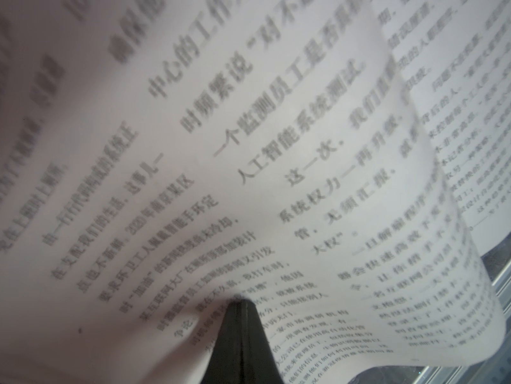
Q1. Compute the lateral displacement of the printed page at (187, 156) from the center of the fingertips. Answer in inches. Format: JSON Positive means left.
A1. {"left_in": 0.6}

